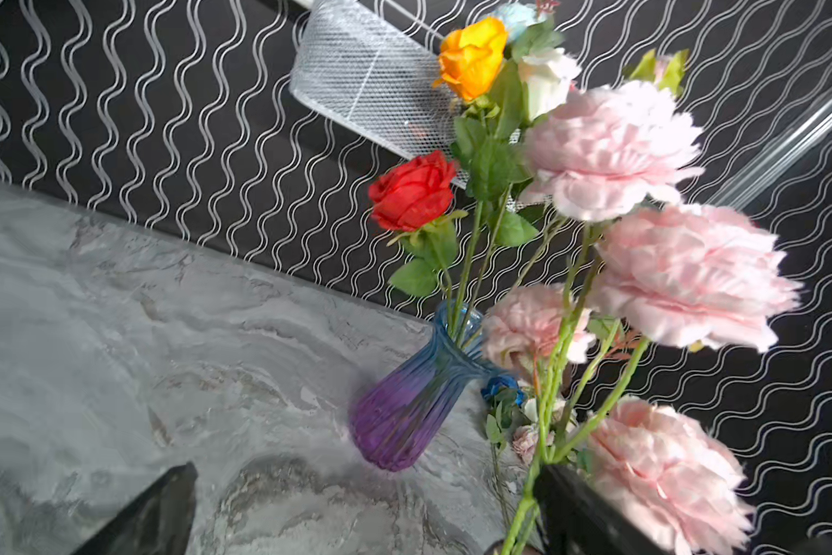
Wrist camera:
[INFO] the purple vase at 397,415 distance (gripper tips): 376mm
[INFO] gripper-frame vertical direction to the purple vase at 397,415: down
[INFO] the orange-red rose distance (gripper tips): 241mm
